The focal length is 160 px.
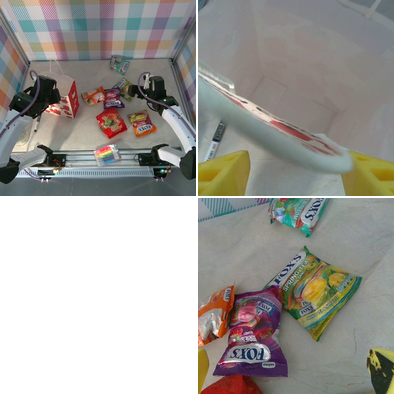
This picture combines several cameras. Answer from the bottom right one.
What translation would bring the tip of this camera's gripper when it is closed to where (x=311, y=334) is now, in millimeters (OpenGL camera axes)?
(31, -31, -187)

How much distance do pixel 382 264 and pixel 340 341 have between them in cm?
16.3

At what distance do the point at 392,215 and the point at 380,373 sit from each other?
14.19 inches

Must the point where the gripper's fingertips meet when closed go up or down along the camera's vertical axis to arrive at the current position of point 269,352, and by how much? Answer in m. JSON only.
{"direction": "down", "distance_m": 0.054}

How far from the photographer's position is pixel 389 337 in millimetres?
260

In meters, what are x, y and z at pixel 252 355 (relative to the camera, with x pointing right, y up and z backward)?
(-0.074, -0.102, -0.267)

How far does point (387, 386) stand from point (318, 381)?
20.6 cm

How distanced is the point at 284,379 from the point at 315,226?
33.6cm

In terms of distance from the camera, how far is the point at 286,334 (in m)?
0.305

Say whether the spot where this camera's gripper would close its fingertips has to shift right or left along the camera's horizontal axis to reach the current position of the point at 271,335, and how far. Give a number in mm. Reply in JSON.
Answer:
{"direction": "left", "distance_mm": 37}

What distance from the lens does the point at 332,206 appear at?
0.392 metres

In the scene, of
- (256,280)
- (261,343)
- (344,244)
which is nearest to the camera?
(261,343)

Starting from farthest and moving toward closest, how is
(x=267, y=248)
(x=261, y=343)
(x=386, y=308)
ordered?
(x=267, y=248), (x=386, y=308), (x=261, y=343)

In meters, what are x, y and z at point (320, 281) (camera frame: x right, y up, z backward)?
(0.042, 0.025, -0.284)

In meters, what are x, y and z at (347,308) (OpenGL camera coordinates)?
(0.092, -0.023, -0.294)

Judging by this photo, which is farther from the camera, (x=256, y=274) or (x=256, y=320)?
(x=256, y=274)

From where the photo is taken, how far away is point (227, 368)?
0.885ft

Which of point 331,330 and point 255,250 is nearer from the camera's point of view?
point 331,330

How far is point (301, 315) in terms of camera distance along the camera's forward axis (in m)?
0.291

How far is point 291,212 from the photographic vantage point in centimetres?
37.0

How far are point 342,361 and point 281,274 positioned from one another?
19.1cm

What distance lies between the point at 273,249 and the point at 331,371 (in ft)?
0.961

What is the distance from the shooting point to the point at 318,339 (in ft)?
0.879

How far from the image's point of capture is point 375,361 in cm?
8.9

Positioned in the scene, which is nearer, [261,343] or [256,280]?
[261,343]

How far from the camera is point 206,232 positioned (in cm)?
50.2

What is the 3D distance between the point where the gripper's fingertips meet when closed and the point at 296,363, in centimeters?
20.6
